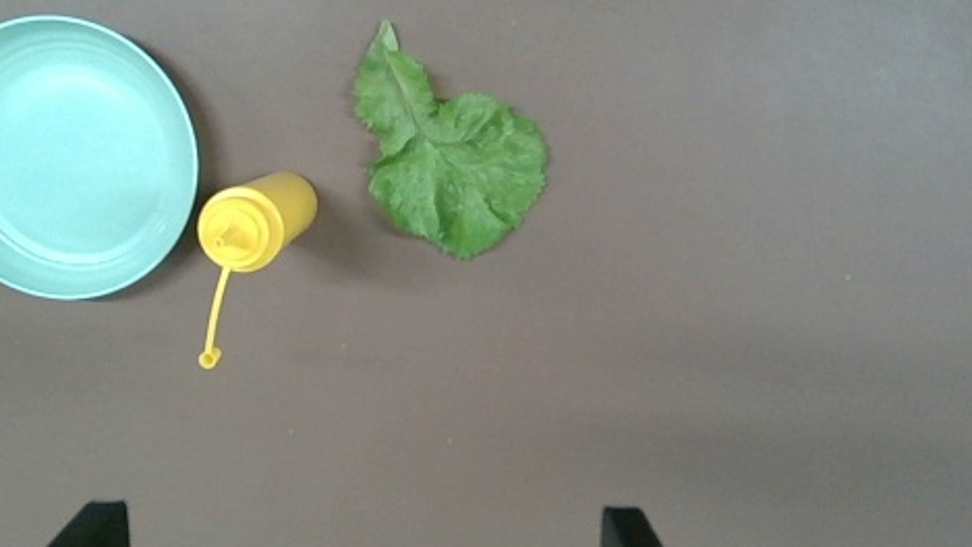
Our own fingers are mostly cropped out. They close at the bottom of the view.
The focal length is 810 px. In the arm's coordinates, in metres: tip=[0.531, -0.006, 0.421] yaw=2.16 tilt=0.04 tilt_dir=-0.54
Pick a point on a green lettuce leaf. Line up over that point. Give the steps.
Green lettuce leaf: at (459, 166)
Where the gripper would land: (426, 241)
Offset right in the image ≈ 0.024 m
Offset up in the image ≈ 0.052 m
Image right, in the arm's axes = (cos(yaw), sin(yaw)) = (cos(2.16), sin(2.16)) = (-0.556, 0.831)
Image up, in the arm's axes = (-sin(yaw), cos(yaw)) = (-0.831, -0.556)
Move = offset right · image right + offset up · image up = 0.024 · (-0.556, 0.831) + 0.052 · (-0.831, -0.556) = (-0.057, -0.009) m
Goal = tip + move = (0.531, -0.006) + (-0.057, -0.009) = (0.474, -0.015) m
Length of the move = √((-0.057)² + (-0.009)²) = 0.058 m
Already lined up (within 0.02 m)? 0.058 ≥ 0.02, so no
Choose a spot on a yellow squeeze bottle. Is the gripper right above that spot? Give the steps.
Yellow squeeze bottle: at (258, 218)
Where the gripper would land: (426, 241)
Offset right in the image ≈ -0.086 m
Offset up in the image ≈ 0.033 m
Image right, in the arm's axes = (cos(yaw), sin(yaw)) = (cos(2.16), sin(2.16)) = (-0.556, 0.831)
Image up, in the arm's axes = (-sin(yaw), cos(yaw)) = (-0.831, -0.556)
Move = offset right · image right + offset up · image up = -0.086 · (-0.556, 0.831) + 0.033 · (-0.831, -0.556) = (0.020, -0.090) m
Goal = tip + move = (0.531, -0.006) + (0.020, -0.090) = (0.551, -0.096) m
Length of the move = √(0.020² + (-0.090)²) = 0.092 m
Lined up (within 0.02 m)? 0.092 ≥ 0.02, so no
